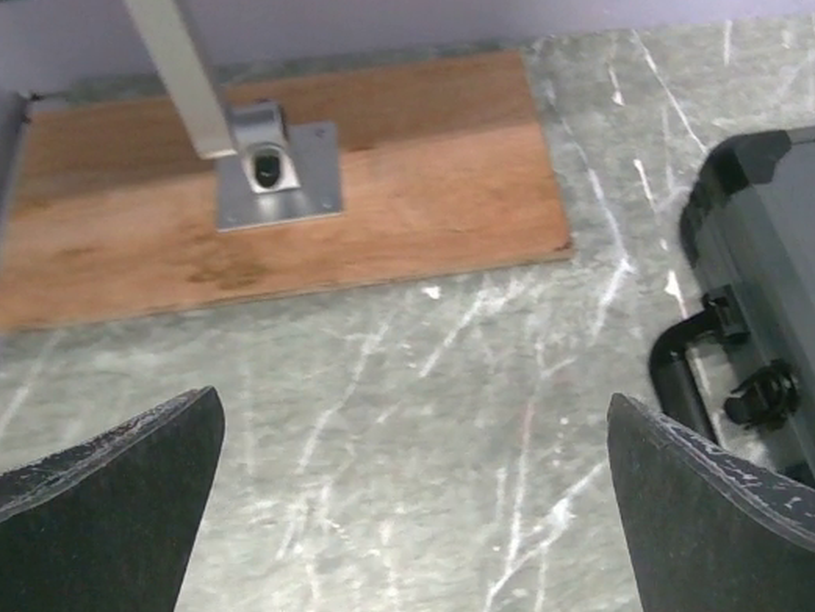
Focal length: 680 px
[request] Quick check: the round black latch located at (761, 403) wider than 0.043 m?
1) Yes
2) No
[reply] 2
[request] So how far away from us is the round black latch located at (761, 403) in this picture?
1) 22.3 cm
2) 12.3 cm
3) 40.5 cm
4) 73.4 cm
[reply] 3
